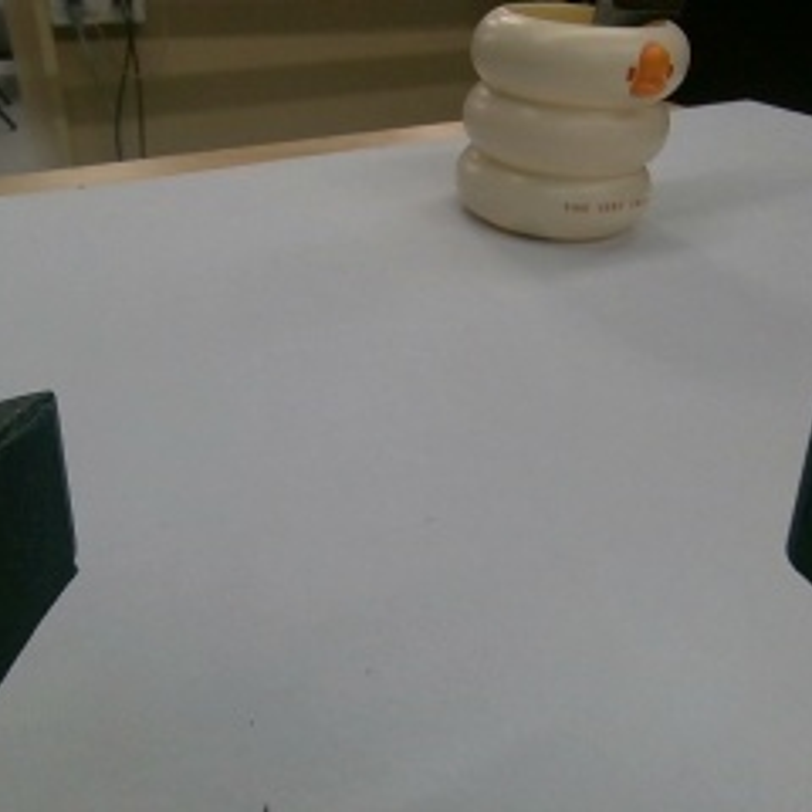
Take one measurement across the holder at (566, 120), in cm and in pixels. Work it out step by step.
True size ≈ 10.0 cm
Opposite edges: (463, 101), (665, 141)
Apparent size = sqrt((665 - 463)^2 + (141 - 101)^2) = 206 px
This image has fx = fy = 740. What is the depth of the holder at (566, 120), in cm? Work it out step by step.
Depth = focal length * true size / apparent size = 740 * 10.0 / 206 = 35.9 cm
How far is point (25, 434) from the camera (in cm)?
8.1
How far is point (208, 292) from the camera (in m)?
0.313
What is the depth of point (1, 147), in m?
2.651
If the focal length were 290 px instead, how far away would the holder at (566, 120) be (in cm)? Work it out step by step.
Depth = focal length * true size / apparent size = 290 * 10.0 / 206 = 14.1 cm
